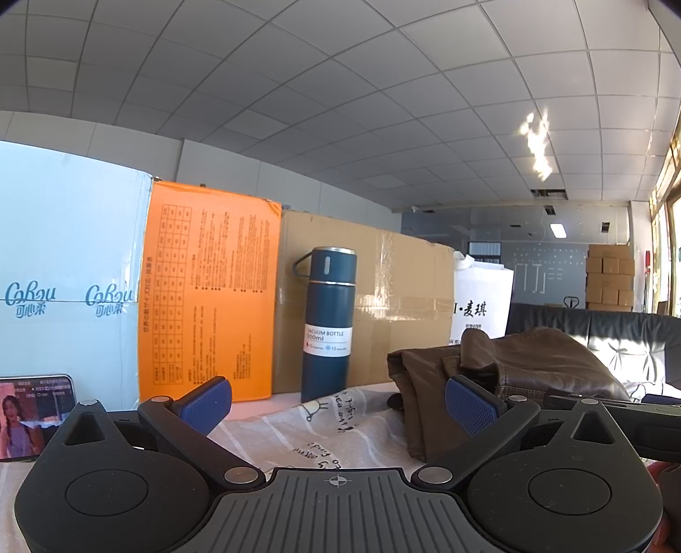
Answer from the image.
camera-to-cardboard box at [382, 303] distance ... 58.7 centimeters
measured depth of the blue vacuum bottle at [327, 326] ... 43.4 centimeters
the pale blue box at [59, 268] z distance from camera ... 22.4 centimeters
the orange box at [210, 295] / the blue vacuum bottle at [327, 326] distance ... 16.0 centimeters
